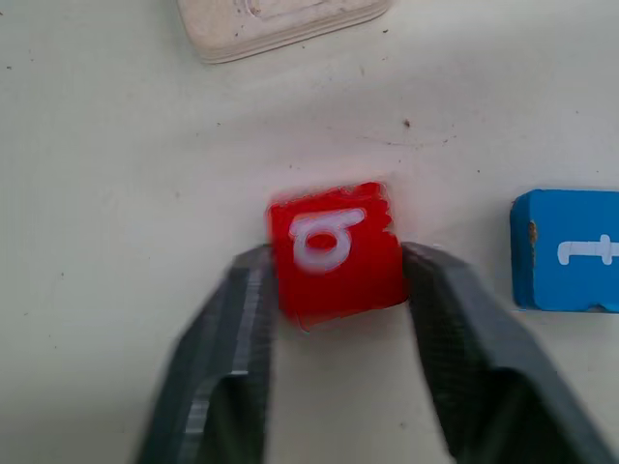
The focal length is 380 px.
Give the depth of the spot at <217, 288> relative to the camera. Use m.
0.074m.
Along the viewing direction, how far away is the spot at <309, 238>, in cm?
9.5cm.
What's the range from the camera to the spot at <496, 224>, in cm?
10.4cm.
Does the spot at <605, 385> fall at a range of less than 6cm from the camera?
No.
